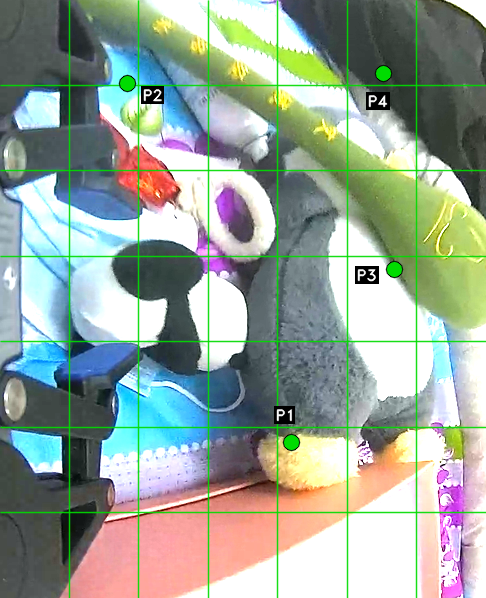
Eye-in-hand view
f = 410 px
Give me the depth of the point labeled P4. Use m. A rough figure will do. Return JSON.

{"result_m": 0.45}

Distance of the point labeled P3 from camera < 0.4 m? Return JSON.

{"result": true}

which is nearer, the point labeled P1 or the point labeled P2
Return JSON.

{"result": "point labeled P1"}

